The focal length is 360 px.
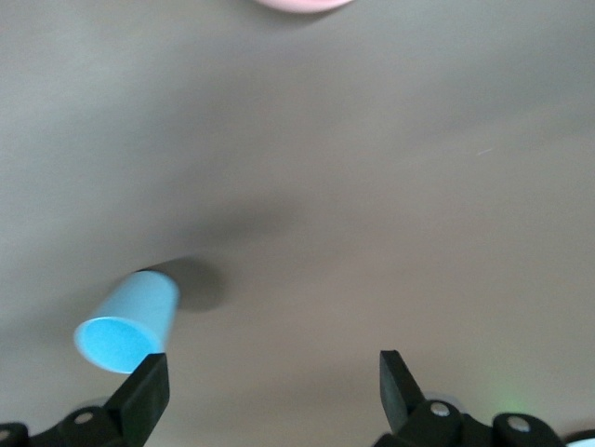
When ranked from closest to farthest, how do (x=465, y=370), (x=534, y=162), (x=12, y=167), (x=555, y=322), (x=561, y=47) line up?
(x=561, y=47) → (x=534, y=162) → (x=12, y=167) → (x=555, y=322) → (x=465, y=370)

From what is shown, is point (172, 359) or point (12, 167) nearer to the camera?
point (12, 167)

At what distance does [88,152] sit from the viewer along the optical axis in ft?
1.073

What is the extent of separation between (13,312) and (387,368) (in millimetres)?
484

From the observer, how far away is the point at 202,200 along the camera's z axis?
34.8cm

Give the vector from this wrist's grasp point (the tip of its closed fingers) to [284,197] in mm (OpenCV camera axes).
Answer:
(-3, -86, 180)

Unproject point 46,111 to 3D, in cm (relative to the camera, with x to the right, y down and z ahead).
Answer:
(-22.0, -9.9, 30.9)

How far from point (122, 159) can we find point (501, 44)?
1.089ft

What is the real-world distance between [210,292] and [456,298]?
0.275 m

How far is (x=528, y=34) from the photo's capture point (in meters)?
0.268

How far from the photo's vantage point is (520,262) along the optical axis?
37.0cm

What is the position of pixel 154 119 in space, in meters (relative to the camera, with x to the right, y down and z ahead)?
(-0.126, -0.091, 0.311)

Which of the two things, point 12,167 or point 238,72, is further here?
point 12,167

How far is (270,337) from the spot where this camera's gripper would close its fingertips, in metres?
0.287

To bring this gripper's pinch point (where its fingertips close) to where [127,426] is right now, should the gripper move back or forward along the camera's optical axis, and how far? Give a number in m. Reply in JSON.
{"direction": "back", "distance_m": 0.050}

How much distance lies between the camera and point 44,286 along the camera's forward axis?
0.410 meters

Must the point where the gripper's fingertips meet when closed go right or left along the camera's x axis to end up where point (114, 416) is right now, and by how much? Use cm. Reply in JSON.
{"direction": "left", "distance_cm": 4.7}

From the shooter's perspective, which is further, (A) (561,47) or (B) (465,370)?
(B) (465,370)

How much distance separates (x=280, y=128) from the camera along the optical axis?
12.22 inches

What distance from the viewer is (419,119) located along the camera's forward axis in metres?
0.302

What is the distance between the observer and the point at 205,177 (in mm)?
336

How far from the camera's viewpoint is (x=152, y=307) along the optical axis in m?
0.341

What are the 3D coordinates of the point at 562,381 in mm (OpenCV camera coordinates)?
(340, 202, 460)

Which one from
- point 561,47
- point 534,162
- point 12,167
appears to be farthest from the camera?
point 12,167

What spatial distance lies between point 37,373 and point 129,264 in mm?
255

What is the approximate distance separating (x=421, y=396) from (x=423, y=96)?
24.6 cm

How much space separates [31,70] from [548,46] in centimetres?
41.0
